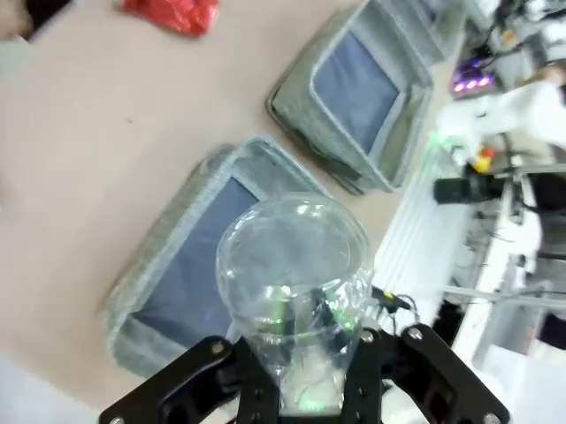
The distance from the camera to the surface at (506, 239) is 0.975 m.
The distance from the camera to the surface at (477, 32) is 1.437 m.
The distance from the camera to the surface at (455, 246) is 0.964 m.
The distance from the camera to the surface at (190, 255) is 0.365 m.
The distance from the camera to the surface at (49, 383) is 0.269 m.
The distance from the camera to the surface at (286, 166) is 0.362 m.
